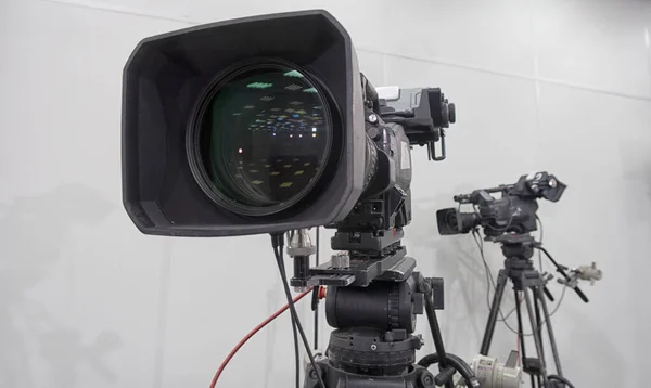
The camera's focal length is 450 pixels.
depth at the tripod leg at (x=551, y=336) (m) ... 1.93
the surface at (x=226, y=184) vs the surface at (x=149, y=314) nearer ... surface at (x=226, y=184)
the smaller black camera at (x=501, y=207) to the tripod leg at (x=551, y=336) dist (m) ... 0.62
